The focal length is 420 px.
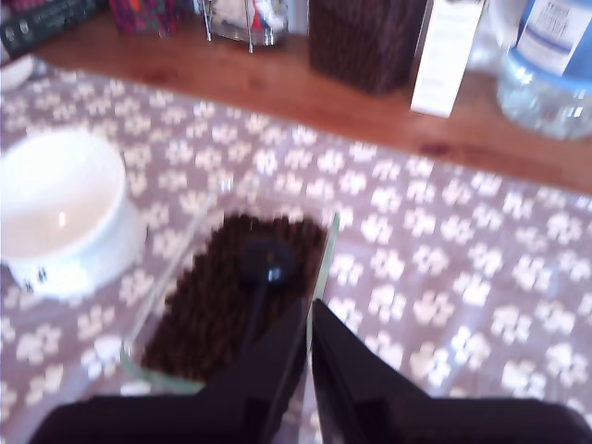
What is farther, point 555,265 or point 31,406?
point 555,265

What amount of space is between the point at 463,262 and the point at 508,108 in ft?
0.917

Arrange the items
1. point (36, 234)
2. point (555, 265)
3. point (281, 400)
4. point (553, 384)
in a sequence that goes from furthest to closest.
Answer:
point (555, 265), point (36, 234), point (553, 384), point (281, 400)

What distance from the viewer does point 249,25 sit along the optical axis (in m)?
0.654

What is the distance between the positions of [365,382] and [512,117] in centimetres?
56.8

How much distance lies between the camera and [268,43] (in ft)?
2.171

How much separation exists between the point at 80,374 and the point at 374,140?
15.56 inches

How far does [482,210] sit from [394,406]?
0.423 meters

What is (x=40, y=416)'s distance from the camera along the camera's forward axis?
290 mm

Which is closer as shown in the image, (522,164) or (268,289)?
(268,289)

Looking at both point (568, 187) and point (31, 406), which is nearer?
point (31, 406)

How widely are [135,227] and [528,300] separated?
0.361 meters

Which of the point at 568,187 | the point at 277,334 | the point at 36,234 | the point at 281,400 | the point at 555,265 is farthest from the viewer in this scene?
the point at 568,187

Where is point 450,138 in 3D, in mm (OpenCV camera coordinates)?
(187, -108, 528)

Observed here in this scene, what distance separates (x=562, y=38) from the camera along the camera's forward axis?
44.6 cm

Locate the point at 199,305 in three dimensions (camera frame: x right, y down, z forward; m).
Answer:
(-0.076, 0.060, 0.309)

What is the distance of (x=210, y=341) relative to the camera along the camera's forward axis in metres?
0.294

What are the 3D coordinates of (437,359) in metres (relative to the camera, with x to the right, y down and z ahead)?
(0.106, 0.106, 0.330)

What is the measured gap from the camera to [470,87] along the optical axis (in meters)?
0.607

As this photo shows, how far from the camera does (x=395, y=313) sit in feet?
1.174

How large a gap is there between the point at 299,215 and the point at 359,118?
8.82 inches

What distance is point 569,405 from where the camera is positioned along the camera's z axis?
30.7 centimetres

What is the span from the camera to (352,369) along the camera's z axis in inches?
3.44
